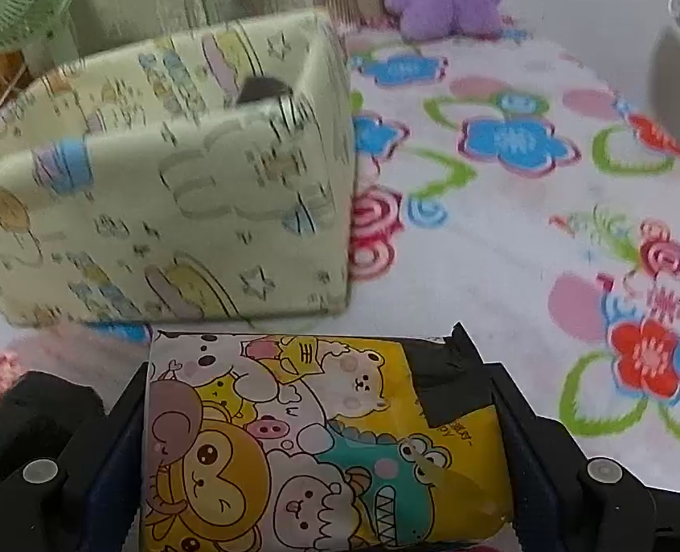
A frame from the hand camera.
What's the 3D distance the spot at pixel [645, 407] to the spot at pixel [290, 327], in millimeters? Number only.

148

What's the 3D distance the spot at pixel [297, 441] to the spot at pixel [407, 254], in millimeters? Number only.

161

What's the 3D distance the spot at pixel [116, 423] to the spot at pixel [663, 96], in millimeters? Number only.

911

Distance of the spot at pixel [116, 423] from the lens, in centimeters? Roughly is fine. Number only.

9

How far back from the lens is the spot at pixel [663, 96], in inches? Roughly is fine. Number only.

27

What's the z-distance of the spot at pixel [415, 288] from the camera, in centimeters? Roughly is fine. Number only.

22

